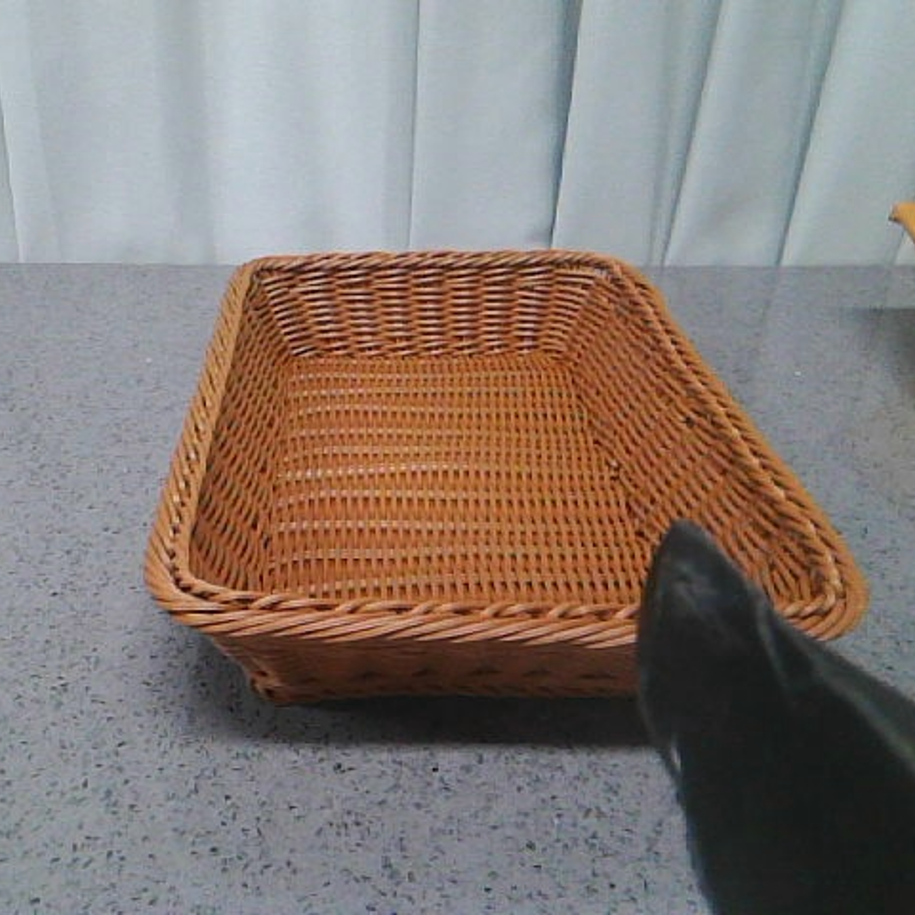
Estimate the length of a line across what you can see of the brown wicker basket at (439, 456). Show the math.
Real size ≈ 24.1 cm
Edges: (168, 480), (786, 468)
Size in pixels = √((786 - 168)² + (480 - 468)²) = 618 px
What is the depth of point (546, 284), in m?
0.577
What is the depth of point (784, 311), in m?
0.678
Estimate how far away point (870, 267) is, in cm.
75.8
